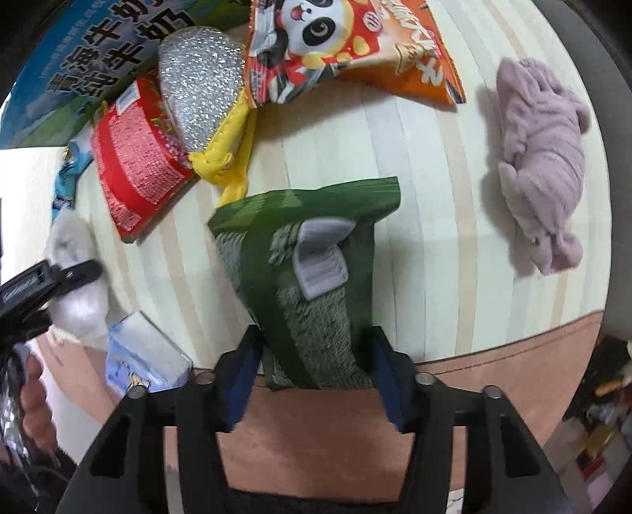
distance from camera to the surface at (279, 252): 3 inches
camera-to-green packet distance: 4 inches
